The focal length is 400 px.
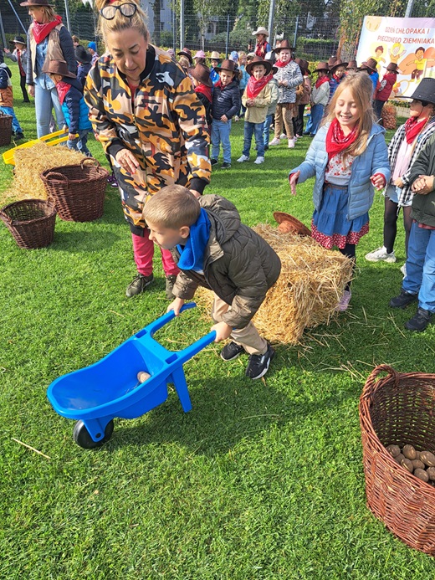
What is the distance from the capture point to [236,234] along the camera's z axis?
7.59ft

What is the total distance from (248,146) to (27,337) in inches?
279

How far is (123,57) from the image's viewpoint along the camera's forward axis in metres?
2.67

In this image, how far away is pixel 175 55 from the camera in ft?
53.2

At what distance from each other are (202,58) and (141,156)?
31.5 ft

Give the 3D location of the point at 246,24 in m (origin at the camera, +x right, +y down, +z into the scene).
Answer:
(2.09, -19.21, 28.77)

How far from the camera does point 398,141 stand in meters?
4.07

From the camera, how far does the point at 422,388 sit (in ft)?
8.05

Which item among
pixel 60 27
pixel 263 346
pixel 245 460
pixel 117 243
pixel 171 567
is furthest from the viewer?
pixel 60 27

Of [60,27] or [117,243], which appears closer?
[117,243]

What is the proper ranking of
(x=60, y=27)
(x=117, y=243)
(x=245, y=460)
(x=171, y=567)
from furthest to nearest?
(x=60, y=27), (x=117, y=243), (x=245, y=460), (x=171, y=567)

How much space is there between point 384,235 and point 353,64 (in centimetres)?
897

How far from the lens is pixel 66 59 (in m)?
6.46

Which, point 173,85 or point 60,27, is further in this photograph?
point 60,27

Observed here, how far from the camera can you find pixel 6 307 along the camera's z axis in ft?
12.9

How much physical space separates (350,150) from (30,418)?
3.21 meters

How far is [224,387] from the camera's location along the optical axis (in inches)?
123

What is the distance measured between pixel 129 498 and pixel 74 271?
9.47ft

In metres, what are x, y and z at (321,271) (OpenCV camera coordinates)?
(0.93, -0.17, 3.56)

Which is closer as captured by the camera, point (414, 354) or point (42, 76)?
point (414, 354)

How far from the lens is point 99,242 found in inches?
206

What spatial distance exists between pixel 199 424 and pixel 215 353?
786mm

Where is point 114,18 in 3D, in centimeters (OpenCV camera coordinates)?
(-65, -169, 248)
